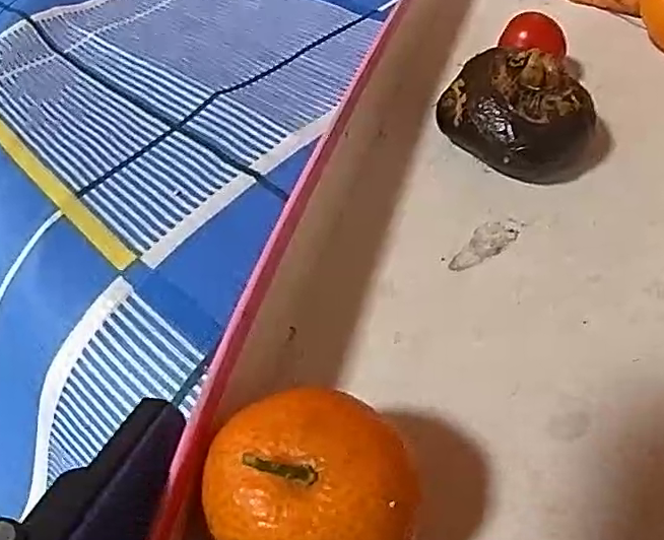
[INFO] 3D distance between the surface at (19, 198) and the surface at (396, 13): 142 millimeters.
[INFO] sensor-to-surface at (229, 301) distance: 161 millimeters.
[INFO] the surface at (495, 300) camera range: 156 millimeters.
[INFO] the surface at (19, 198) camera depth: 192 millimeters.
